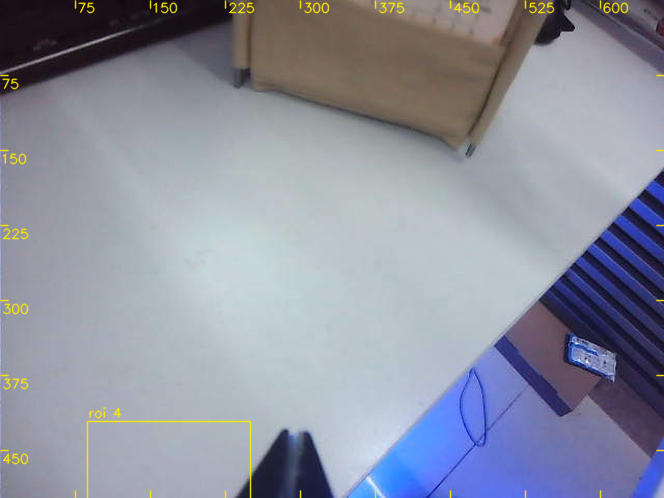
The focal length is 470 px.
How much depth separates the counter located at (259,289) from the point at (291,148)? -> 66 millimeters
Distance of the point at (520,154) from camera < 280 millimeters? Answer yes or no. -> no
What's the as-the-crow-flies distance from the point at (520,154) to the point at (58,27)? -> 354 millimeters
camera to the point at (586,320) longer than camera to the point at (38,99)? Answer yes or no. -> yes
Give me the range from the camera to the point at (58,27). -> 317 millimeters
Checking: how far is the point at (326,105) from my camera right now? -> 374 millimeters
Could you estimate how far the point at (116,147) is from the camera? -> 309 millimeters
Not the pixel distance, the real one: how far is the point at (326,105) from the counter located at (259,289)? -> 173 millimeters
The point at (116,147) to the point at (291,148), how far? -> 115 millimeters
